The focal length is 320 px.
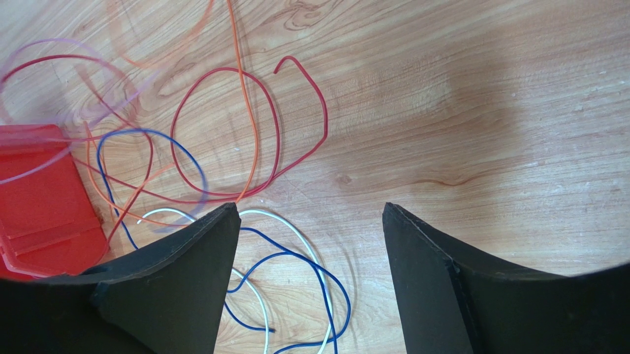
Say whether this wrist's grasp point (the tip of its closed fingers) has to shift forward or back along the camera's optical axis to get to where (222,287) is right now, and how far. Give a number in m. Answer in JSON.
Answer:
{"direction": "back", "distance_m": 0.027}

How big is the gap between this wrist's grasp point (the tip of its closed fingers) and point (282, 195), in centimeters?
6.4

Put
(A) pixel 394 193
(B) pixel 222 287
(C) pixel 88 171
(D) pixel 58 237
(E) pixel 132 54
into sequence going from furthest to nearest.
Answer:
(C) pixel 88 171, (D) pixel 58 237, (E) pixel 132 54, (A) pixel 394 193, (B) pixel 222 287

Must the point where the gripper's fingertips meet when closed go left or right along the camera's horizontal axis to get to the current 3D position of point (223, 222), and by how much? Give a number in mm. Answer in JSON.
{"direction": "left", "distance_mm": 33}

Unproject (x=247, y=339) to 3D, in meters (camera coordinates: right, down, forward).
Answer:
(-0.051, 0.131, 0.252)

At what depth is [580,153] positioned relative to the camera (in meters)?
0.134

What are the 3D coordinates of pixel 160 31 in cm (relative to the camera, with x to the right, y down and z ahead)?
(-11.4, -10.9, 23.8)

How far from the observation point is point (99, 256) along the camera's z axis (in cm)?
31.4

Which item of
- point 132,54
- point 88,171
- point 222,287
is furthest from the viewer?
point 88,171

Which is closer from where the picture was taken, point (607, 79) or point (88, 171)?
point (607, 79)

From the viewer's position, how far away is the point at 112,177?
302 millimetres

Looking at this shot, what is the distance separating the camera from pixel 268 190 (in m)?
0.216

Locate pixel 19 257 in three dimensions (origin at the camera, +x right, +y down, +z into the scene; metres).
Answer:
(-0.240, 0.067, 0.259)

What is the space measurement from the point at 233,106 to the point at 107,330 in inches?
6.99

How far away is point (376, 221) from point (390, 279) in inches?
1.40

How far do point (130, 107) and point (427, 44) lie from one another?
24.2 centimetres

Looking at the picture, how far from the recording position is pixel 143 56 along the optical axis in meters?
0.252

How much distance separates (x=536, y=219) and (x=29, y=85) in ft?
1.568

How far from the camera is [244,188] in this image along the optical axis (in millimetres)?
225

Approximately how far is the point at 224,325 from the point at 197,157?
0.460 ft

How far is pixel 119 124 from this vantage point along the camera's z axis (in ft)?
0.926

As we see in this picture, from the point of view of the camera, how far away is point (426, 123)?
0.528 ft

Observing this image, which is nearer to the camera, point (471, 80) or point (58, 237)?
point (471, 80)

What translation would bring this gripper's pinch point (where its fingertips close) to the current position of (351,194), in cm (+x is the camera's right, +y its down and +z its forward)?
(2.5, -0.6, 3.8)

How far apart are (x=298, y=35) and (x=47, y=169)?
287 millimetres

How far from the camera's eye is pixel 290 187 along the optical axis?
20.7 centimetres

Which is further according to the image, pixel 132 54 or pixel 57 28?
pixel 57 28
